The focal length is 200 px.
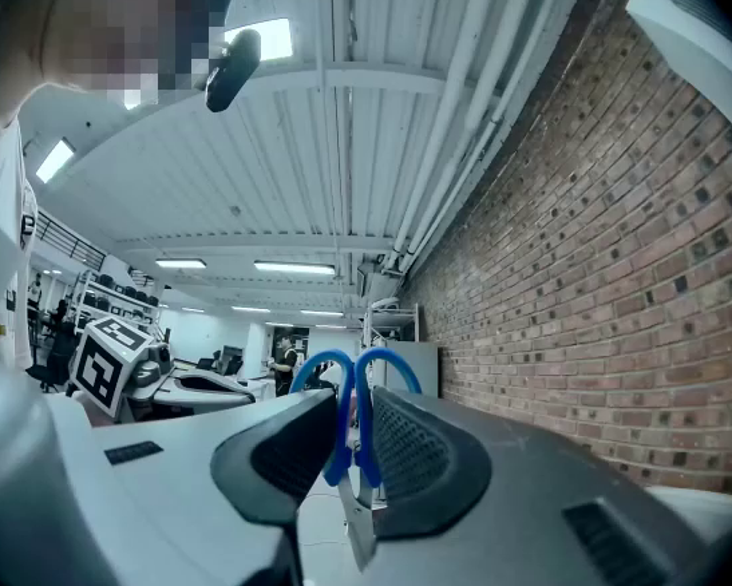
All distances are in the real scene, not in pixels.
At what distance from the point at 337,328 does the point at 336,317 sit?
37.5cm

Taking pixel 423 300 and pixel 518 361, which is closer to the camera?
pixel 518 361

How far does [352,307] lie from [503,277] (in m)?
3.450

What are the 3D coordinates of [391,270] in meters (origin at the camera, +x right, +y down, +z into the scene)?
(0.366, -0.316, 2.872)

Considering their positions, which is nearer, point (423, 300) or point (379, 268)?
point (423, 300)

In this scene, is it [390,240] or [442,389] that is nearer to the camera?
[442,389]

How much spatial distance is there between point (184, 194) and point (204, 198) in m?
0.278

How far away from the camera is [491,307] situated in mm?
1188

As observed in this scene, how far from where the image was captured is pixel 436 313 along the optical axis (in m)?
2.084

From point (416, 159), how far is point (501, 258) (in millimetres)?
1138

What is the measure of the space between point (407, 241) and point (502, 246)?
54.29 inches

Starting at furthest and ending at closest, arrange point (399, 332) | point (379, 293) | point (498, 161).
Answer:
1. point (379, 293)
2. point (399, 332)
3. point (498, 161)

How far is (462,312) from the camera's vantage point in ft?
5.130

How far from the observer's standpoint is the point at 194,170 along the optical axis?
150.3 centimetres

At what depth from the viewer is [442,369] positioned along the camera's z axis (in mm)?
1839

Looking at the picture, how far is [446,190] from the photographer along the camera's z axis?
54.18 inches

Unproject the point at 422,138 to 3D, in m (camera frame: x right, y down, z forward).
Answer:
(0.467, -1.248, 1.373)

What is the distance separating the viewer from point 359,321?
449.5 centimetres

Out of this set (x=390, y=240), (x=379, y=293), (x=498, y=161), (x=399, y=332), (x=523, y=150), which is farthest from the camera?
(x=379, y=293)

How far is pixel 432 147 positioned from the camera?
1.064m

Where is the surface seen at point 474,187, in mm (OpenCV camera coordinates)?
(850, -813, 1371)

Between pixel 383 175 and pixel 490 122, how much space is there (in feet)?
3.572

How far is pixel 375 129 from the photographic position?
1.318 m
